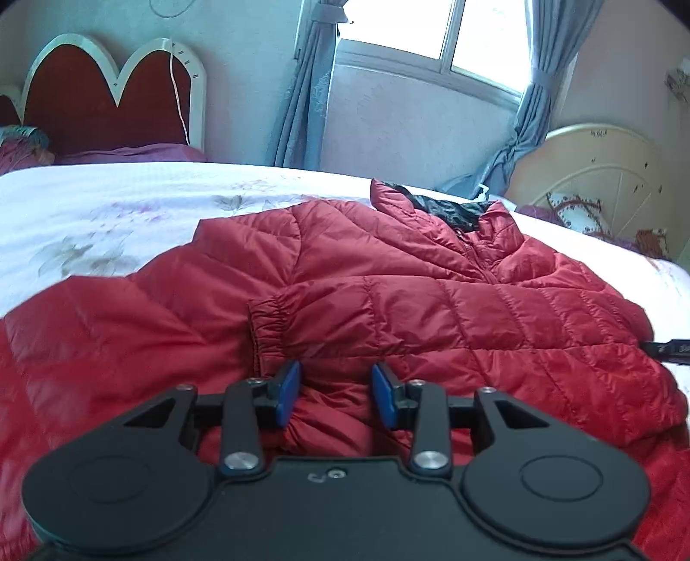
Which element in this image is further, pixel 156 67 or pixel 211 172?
pixel 156 67

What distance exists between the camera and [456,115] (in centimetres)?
108.0

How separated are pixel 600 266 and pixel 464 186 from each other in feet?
2.930

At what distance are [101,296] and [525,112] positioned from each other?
140.9 cm

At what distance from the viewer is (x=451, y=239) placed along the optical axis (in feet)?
0.934

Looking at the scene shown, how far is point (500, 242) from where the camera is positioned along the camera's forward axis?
315 millimetres

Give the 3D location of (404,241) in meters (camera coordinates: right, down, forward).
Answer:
(0.058, -0.042, 0.260)

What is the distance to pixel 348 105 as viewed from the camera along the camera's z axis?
42.00 inches

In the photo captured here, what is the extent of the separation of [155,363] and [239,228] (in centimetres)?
12.7

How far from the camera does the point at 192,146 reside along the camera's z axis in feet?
3.563

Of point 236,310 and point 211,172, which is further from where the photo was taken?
point 211,172

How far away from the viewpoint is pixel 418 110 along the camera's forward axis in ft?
3.546

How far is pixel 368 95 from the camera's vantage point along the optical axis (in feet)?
3.423

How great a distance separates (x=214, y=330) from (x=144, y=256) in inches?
5.99

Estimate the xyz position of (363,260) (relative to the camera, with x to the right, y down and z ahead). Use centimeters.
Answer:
(2.1, -2.3, 22.5)

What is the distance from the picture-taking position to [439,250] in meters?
0.260

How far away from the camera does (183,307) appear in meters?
0.172

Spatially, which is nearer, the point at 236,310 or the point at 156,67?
the point at 236,310

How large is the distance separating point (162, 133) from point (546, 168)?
1.599 m

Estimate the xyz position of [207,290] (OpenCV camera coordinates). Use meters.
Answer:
(-0.076, -0.001, 0.182)

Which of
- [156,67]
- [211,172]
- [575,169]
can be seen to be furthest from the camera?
[575,169]

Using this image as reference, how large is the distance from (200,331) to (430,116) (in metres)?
1.255

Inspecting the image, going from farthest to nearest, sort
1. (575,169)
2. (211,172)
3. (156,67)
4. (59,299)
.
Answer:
1. (575,169)
2. (156,67)
3. (211,172)
4. (59,299)
